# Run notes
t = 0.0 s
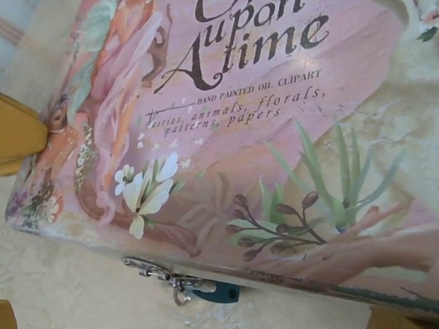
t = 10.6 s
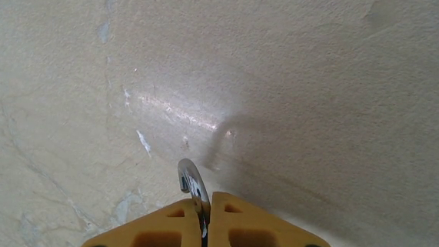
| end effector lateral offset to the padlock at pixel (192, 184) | 0.6 centimetres left. |
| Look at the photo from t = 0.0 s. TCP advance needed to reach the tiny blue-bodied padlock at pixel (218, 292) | 6.1 centimetres. |
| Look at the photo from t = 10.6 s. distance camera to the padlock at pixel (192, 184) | 9.3 centimetres. |
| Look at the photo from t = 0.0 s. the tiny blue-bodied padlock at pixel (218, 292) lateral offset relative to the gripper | 1.2 centimetres right. |
